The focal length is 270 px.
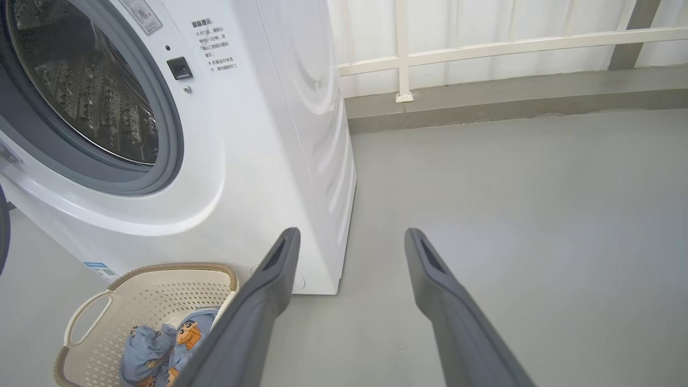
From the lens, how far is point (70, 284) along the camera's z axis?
706mm

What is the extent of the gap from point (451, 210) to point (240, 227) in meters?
0.494

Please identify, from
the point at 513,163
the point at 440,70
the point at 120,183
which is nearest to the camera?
the point at 120,183

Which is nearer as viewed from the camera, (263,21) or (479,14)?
(263,21)

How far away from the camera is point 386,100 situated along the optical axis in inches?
42.86

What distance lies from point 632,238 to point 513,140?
0.433 m

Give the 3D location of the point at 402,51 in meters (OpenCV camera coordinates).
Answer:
(0.214, -0.506, 0.936)

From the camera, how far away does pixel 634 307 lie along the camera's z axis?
40.4 cm

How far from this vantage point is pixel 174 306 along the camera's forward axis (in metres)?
0.556

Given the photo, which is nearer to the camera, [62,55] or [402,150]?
[62,55]

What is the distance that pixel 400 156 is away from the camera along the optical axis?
2.942 ft

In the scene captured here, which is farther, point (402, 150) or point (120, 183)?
point (402, 150)

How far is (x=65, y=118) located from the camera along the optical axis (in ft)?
1.410

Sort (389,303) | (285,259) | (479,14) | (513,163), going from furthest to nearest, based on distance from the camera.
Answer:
(479,14)
(513,163)
(389,303)
(285,259)

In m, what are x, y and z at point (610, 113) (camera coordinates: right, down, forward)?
(0.895, -0.266, 0.844)

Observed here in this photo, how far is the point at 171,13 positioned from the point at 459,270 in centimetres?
58.1

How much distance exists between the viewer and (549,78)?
3.285 ft

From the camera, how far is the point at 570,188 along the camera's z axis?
63.1 centimetres

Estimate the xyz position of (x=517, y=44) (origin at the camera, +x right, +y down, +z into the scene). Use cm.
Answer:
(59.6, -50.7, 88.0)

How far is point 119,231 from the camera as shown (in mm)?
464

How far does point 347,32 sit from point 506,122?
657 millimetres

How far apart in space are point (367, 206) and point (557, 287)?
433 mm
